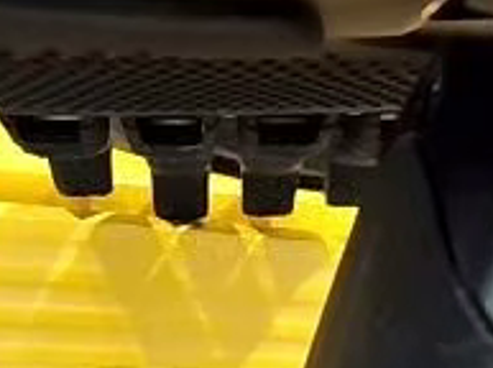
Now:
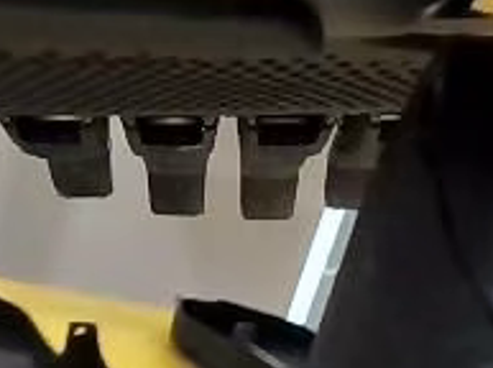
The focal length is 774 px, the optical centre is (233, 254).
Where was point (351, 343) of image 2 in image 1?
on the gripper
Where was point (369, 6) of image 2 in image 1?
on the gripper
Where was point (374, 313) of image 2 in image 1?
on the gripper
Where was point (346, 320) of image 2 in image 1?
on the gripper
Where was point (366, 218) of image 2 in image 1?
on the gripper
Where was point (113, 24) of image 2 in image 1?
on the gripper
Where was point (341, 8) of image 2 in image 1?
on the gripper
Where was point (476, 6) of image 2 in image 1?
on the gripper
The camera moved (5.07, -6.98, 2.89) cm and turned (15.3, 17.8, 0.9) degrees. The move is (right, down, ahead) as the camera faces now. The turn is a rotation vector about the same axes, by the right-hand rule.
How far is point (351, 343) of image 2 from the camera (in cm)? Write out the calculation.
Match in image 1: it moves with the camera, so can't triangulate
Estimated depth: about 7.2 cm
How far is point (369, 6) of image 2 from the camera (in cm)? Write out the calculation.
Match in image 1: it moves with the camera, so can't triangulate
Estimated depth: about 6.1 cm
